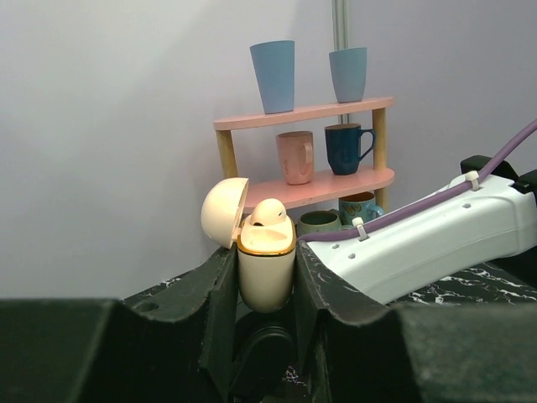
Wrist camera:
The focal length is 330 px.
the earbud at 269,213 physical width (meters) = 0.014
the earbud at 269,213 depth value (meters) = 0.127
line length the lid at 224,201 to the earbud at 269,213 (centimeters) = 1.8
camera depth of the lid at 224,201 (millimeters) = 124
